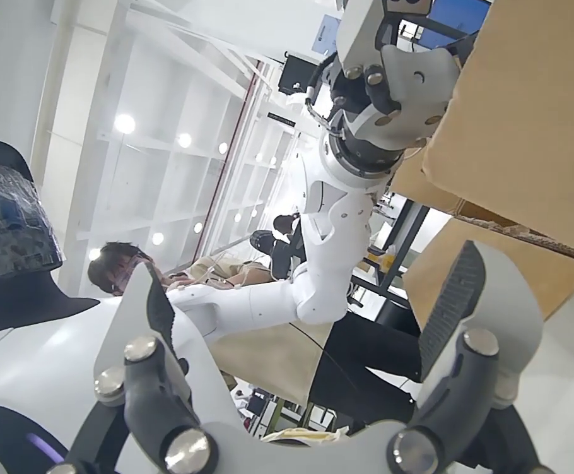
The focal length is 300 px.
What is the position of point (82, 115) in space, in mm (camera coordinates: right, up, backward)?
(-2186, 1273, -3360)

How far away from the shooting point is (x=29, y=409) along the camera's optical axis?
0.299 meters

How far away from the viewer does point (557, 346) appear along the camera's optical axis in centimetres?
34.2

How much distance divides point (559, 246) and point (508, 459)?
0.195 metres

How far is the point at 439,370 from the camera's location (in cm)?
7.2

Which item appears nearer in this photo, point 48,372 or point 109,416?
point 109,416

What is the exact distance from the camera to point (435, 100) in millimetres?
191

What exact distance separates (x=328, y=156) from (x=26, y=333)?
399 mm

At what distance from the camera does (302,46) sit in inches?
145.65

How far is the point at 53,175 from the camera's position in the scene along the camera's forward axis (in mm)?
3522

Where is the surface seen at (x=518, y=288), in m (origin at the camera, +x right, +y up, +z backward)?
(0.060, -0.014, -0.073)

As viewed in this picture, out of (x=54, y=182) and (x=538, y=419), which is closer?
(x=538, y=419)

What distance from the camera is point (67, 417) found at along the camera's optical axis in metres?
0.309

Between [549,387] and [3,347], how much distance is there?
0.628m

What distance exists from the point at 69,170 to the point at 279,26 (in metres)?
2.947

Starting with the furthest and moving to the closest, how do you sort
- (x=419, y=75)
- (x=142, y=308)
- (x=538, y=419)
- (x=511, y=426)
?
(x=538, y=419)
(x=419, y=75)
(x=142, y=308)
(x=511, y=426)

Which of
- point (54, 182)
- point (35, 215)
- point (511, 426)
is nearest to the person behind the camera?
point (511, 426)

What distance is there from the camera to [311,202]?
0.342m

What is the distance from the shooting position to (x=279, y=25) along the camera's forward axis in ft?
12.092

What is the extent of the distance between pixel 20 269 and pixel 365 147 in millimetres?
463

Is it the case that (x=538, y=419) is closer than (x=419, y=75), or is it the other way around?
(x=419, y=75)

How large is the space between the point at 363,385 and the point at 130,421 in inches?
43.49

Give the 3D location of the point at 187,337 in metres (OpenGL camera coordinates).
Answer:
(-0.141, -0.146, -0.454)
